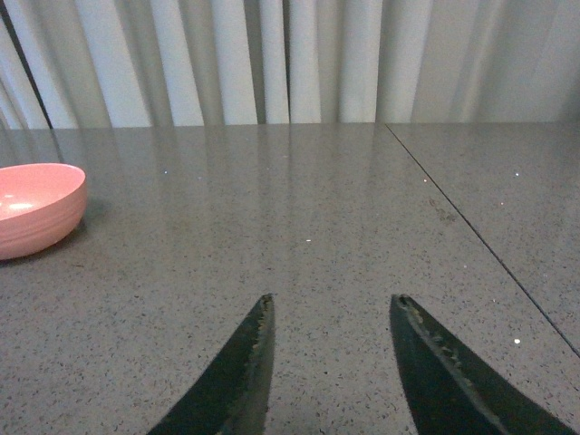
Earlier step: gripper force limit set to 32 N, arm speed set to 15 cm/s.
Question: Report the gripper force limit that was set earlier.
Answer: 32 N

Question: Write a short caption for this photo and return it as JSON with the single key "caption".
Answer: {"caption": "A pink bowl on a speckled grey surface, with two dark gripper fingers in the foreground"}

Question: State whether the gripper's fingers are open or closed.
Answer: The gripper's fingers are open.

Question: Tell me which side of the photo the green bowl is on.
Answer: The bowl is pink; it's on the left.

Question: what is distance of pixel (x=256, y=312) to the camera
Measure in millimetres. Just the number.
Answer: 88

